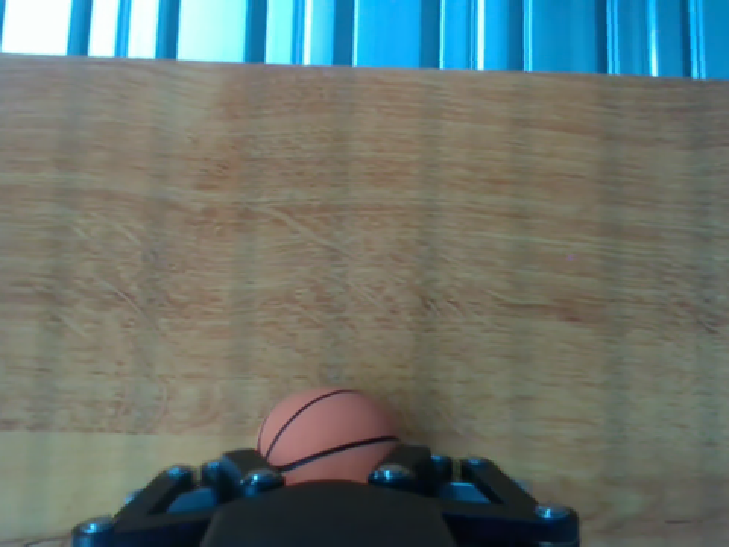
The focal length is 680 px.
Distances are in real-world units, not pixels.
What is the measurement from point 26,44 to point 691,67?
304mm

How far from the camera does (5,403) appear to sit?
28.2 centimetres

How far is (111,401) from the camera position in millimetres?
285

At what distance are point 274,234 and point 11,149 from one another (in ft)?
0.398

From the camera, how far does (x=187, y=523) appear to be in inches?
4.71

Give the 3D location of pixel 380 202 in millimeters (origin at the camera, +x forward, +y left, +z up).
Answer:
(302, -7, 31)

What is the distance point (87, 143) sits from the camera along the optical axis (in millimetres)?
299

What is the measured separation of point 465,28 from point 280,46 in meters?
0.086

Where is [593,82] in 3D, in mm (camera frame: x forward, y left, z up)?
(315, -103, 86)

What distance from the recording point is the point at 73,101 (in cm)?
30.1

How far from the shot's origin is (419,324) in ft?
0.970

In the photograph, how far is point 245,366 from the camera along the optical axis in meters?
0.289

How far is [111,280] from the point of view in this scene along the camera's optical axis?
0.291 meters

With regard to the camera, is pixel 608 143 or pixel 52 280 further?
pixel 608 143

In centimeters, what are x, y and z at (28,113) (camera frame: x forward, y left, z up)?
(29.9, 14.9, 7.1)

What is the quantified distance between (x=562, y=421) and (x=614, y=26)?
7.16 inches

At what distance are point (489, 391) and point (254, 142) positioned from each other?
0.149 m

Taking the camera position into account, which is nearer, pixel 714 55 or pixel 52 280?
pixel 52 280

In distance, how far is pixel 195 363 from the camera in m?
0.288

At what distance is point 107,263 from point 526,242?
0.182 m
